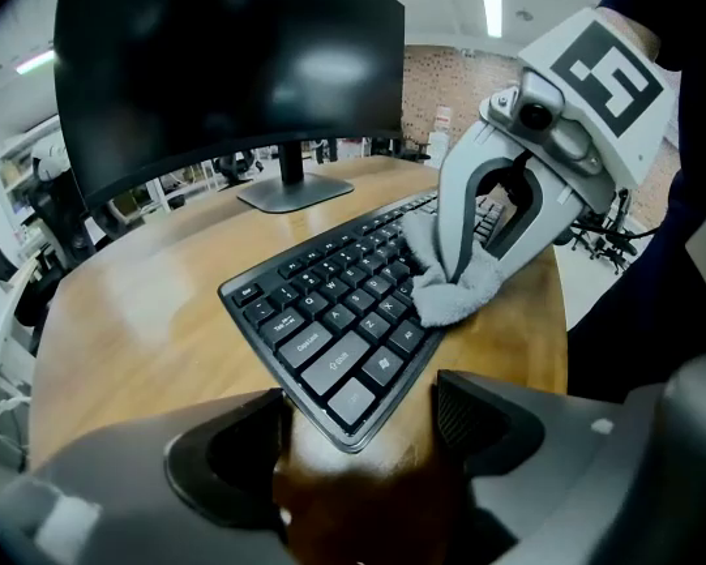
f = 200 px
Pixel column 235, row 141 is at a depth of 20.6 centimetres.
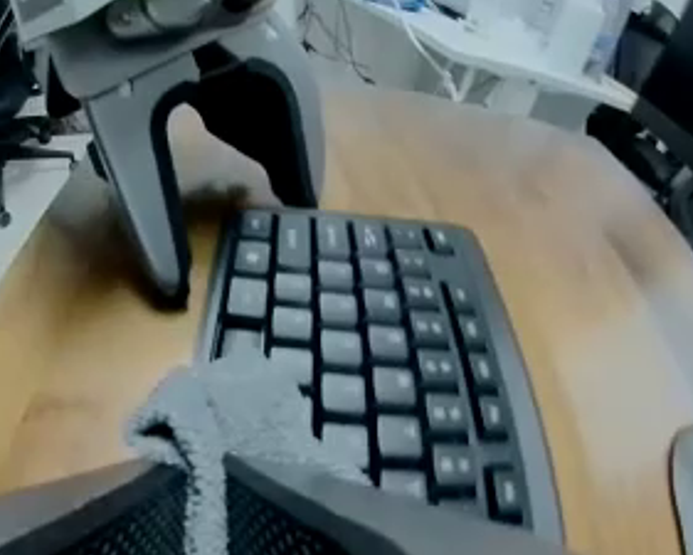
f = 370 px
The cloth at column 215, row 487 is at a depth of 9.3 centimetres.
